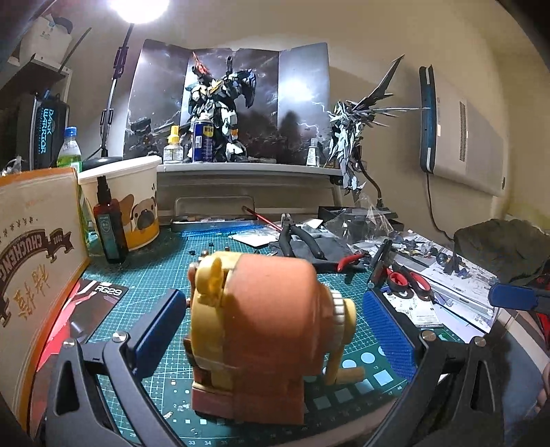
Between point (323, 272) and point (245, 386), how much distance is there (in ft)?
0.746

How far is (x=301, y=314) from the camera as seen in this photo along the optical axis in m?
0.077

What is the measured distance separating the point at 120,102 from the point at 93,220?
35.4 cm

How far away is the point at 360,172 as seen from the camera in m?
0.471

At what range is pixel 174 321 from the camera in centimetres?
9.3

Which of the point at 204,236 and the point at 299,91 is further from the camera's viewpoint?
the point at 299,91

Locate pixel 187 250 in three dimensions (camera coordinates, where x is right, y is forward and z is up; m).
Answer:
(-0.147, 0.336, -0.033)

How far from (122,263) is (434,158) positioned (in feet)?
3.305

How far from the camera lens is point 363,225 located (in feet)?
1.245

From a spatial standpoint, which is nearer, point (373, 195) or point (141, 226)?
point (141, 226)

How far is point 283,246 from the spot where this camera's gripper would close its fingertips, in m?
0.194

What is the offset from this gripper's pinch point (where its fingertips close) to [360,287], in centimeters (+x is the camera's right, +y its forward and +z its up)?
(11.2, 12.2, -3.9)

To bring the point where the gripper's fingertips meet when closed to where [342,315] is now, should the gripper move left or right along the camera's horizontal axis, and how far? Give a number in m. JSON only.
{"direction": "right", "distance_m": 0.032}

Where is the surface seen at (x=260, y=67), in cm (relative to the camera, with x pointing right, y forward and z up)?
(-4.4, 50.3, 49.3)

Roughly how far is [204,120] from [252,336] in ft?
1.445

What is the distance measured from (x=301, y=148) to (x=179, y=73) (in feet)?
1.405

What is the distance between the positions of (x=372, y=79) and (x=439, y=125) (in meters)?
0.325

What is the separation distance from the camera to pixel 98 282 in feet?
0.664

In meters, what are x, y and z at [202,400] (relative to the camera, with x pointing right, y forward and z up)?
(-0.037, 0.078, -0.087)

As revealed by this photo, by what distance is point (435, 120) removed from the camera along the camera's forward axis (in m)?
0.580

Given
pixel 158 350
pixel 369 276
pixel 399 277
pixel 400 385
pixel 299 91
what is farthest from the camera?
pixel 299 91

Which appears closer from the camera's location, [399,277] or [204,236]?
[399,277]

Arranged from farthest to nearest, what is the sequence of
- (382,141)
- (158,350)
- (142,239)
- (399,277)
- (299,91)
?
1. (382,141)
2. (299,91)
3. (142,239)
4. (399,277)
5. (158,350)

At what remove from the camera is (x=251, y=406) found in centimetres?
7.7

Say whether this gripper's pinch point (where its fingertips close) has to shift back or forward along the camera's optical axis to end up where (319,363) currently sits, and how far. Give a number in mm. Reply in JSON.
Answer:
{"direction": "back", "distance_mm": 48}

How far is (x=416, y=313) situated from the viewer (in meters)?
0.191

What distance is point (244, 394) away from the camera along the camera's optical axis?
0.258 feet
